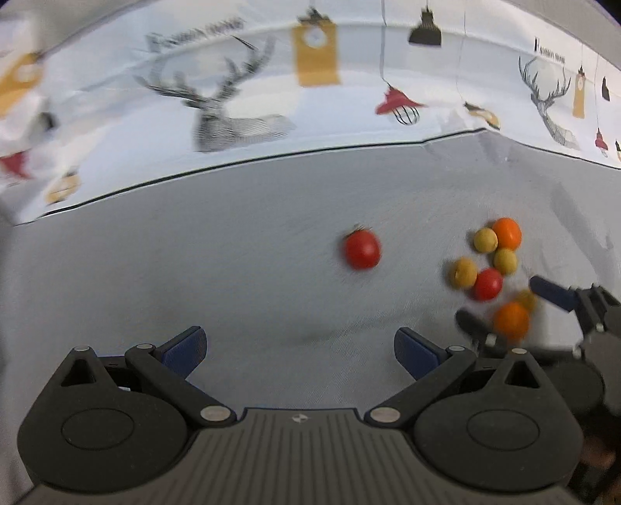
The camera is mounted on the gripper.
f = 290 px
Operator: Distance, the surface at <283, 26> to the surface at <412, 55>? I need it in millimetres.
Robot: They're about 188 millimetres apart.
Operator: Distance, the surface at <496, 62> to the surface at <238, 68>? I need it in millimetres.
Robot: They're about 410 millimetres apart.
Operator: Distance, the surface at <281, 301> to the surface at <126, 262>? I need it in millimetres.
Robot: They're about 157 millimetres apart.
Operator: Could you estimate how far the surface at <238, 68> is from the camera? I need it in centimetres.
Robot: Its depth is about 31.9 centimetres.
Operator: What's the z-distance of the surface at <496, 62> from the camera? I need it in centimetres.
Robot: I'd say 30.9 centimetres.
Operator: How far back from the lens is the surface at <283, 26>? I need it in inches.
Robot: It's 11.0 inches away.
